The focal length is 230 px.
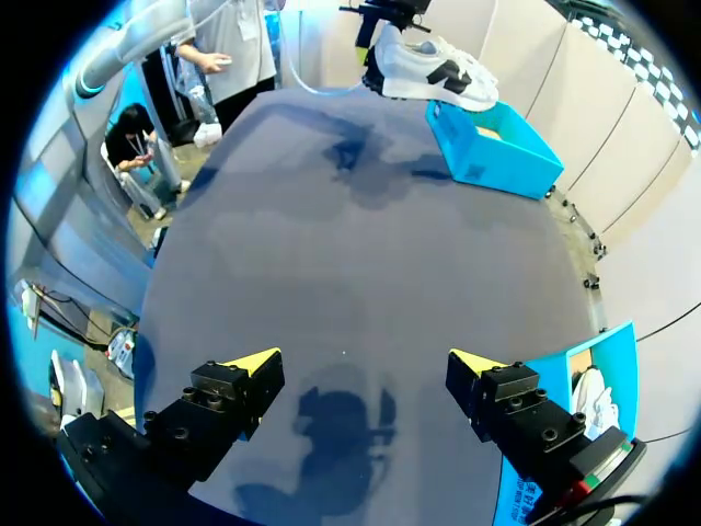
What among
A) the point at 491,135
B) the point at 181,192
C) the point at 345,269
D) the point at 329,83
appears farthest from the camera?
the point at 329,83

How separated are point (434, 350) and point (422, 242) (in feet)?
0.602

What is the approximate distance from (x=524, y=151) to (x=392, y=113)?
0.439 metres

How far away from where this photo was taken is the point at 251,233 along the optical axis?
0.372m

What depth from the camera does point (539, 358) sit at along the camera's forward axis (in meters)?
0.308

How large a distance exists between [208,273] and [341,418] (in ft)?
1.022

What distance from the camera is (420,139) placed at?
556 millimetres

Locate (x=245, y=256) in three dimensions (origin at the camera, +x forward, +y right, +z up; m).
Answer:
(0.351, -0.202, 0.021)

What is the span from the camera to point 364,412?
264 millimetres

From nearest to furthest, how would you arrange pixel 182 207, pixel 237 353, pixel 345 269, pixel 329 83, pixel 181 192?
pixel 237 353
pixel 345 269
pixel 182 207
pixel 181 192
pixel 329 83

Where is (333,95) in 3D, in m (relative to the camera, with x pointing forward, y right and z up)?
(0.669, -0.120, 0.640)

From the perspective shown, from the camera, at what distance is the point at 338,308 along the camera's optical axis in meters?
0.328

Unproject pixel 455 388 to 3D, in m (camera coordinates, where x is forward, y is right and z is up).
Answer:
(0.102, 0.046, -0.062)

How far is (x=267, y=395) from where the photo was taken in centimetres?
9.3

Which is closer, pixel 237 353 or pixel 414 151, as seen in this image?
pixel 237 353

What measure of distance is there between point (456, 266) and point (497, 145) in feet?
0.925

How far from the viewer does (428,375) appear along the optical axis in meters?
0.294

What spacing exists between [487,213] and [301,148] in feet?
1.512

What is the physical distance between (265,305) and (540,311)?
493mm

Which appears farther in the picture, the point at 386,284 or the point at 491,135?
the point at 491,135

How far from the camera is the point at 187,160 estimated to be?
5.112ft

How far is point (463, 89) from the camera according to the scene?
0.919 feet

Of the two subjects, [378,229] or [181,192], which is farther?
[181,192]
